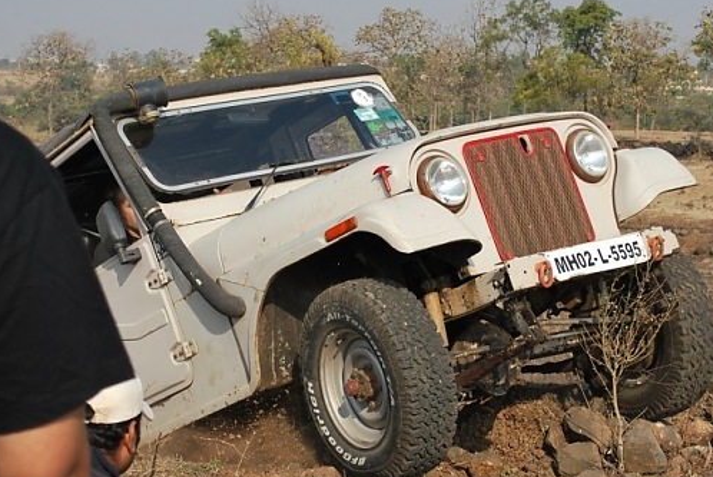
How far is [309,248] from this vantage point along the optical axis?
4.75 m

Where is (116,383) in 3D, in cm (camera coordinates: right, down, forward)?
(-31, 18, 156)

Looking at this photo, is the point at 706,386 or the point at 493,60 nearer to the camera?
the point at 706,386

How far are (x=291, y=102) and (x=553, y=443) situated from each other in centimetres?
218

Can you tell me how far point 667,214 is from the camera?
16894 millimetres

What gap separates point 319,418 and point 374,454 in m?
0.35

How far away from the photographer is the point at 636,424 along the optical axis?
17.0ft

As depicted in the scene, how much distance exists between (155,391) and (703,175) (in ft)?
67.1

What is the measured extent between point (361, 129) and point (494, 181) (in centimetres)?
143

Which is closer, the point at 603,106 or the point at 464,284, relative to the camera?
the point at 464,284

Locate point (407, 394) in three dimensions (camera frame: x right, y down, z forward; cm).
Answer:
(19, 58, 446)

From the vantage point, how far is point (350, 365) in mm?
4876

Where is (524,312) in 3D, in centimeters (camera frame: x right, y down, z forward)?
(69, 31, 495)

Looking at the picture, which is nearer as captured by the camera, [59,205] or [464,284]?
[59,205]

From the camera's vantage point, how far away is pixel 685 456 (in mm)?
5103

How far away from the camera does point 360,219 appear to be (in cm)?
454

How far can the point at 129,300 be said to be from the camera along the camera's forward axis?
18.7 ft

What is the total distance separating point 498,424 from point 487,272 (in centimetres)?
115

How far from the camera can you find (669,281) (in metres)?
5.23

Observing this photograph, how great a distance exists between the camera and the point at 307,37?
23662 millimetres

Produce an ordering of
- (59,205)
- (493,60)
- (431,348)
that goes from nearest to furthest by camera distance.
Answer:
1. (59,205)
2. (431,348)
3. (493,60)

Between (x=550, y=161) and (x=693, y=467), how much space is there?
4.71 ft

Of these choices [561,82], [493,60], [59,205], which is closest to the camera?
[59,205]
